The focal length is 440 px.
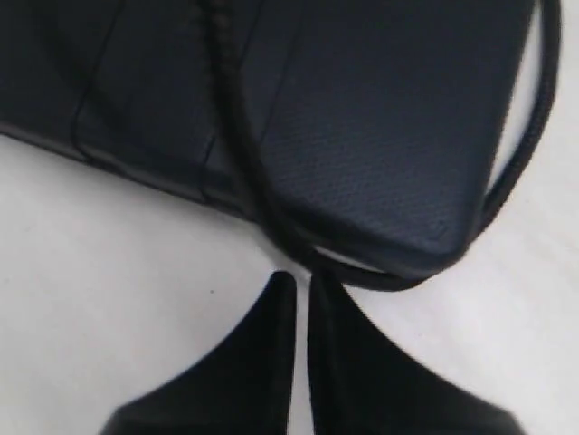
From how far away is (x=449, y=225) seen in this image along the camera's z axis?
0.389 ft

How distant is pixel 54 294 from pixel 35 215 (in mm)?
32

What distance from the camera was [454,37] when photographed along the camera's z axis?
125 millimetres

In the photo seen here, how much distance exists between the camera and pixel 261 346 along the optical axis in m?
0.08

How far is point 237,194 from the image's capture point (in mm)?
125

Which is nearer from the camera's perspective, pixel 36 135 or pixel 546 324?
pixel 36 135

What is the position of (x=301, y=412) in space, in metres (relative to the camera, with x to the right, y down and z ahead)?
(0.005, 0.079, 0.166)

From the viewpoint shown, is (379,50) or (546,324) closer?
(379,50)

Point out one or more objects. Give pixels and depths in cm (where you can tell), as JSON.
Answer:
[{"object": "thin black braided cord", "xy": [242, 149]}, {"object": "flat matte-black plastic case", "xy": [380, 136], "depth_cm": 12.2}]

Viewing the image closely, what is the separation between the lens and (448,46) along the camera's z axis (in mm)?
125

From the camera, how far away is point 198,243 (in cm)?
17.5

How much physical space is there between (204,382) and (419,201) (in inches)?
3.03

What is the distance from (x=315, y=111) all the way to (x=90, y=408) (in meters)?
0.13

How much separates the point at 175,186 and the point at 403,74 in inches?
2.80

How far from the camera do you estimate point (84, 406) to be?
6.44 inches

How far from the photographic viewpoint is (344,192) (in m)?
0.12

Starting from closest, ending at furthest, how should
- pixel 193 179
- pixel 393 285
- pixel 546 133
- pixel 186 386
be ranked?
pixel 186 386
pixel 193 179
pixel 393 285
pixel 546 133

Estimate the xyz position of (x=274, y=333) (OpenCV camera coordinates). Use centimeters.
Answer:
(-0.3, 2.5, 8.2)
